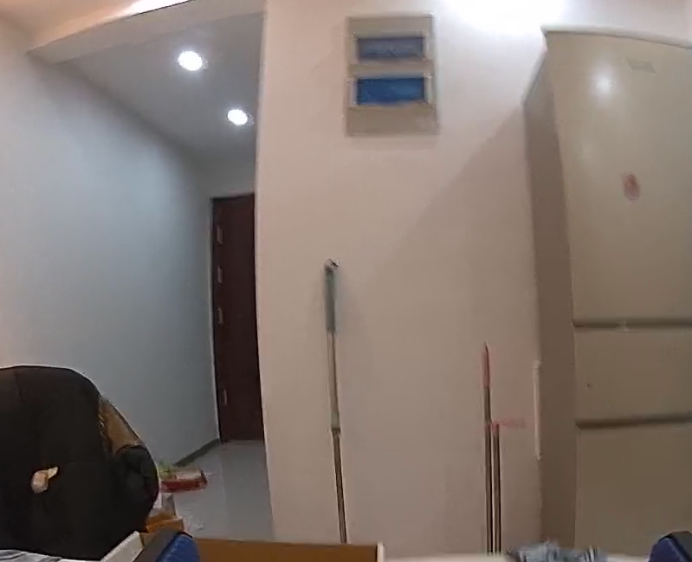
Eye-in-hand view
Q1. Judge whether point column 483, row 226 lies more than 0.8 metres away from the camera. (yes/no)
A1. Yes

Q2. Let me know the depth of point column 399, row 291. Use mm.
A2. Approximately 1757 millimetres.

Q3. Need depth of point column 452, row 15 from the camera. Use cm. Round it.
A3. Looks like 183 centimetres.

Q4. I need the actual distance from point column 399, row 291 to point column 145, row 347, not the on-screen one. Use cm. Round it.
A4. Best guess: 228 centimetres.

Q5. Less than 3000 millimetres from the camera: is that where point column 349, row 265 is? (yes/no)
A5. Yes

